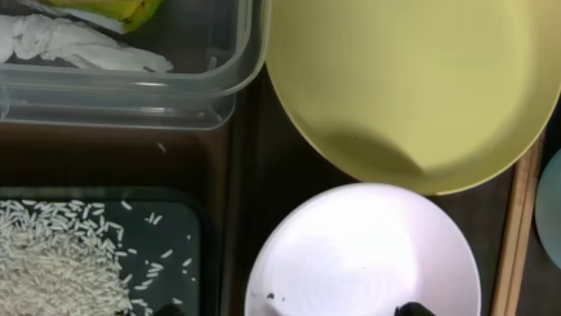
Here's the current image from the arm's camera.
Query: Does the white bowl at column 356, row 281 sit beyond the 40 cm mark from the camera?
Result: no
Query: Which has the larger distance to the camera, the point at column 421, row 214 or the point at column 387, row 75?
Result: the point at column 387, row 75
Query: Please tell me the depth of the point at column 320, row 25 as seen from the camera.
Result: 24.8 cm
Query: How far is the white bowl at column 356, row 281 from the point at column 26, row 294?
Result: 17.7 cm
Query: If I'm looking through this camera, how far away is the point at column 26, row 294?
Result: 21.2 cm
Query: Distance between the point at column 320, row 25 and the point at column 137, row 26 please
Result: 10.2 cm
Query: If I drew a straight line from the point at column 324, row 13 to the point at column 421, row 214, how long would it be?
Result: 12.8 cm
